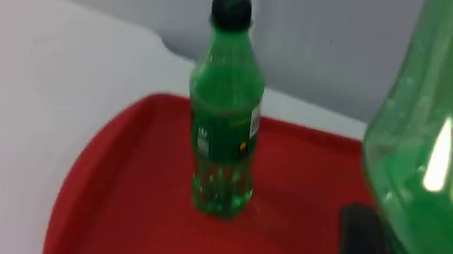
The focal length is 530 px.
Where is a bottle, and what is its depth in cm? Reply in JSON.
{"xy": [226, 79], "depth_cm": 41.8}
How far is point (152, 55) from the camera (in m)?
0.724
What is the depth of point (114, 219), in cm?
52.9
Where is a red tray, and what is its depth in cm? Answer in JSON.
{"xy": [126, 228], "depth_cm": 52.3}
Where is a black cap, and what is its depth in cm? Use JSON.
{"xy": [231, 8], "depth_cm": 39.0}
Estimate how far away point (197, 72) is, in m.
0.434
